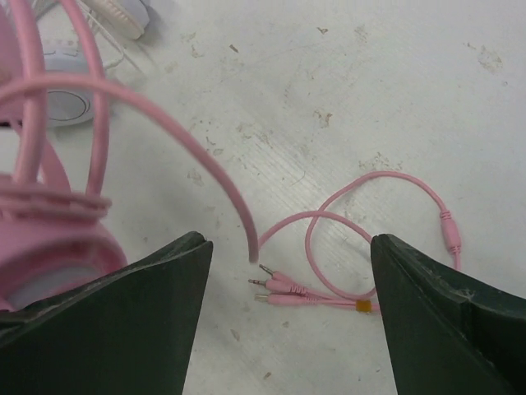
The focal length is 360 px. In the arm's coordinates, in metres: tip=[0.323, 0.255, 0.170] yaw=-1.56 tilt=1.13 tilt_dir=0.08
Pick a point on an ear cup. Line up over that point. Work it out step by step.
Ear cup: pixel (121, 18)
Spot straight below the gripper: (320, 266)
Error right in the image ≈ -0.181 m
Error up in the image ≈ 0.231 m
Image right, in the arm's axes = (cos(yaw), sin(yaw)) = (cos(-1.56), sin(-1.56)) = (0.011, -1.000)
Image up, in the arm's axes = (-sin(yaw), cos(yaw)) = (1.000, 0.011)
Move = error right × image right + error up × image up = -0.181 × (0.011, -1.000) + 0.231 × (1.000, 0.011) = (0.229, 0.184) m
Target = tip + move = (0.323, 0.255) + (0.229, 0.184) = (0.552, 0.439) m
Distance to move = √(0.229² + 0.184²) = 0.294 m
Lined up to begin with (within 0.02 m)? 0.294 ≥ 0.02, so no
